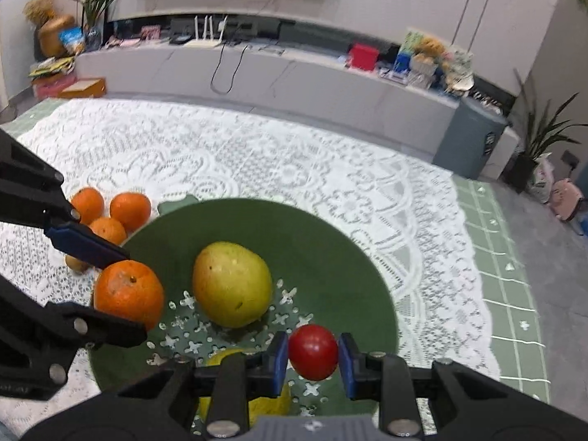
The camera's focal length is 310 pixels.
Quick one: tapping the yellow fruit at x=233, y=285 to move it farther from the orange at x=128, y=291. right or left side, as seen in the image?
Left.
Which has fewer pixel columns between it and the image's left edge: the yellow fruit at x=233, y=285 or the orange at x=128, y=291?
The orange.
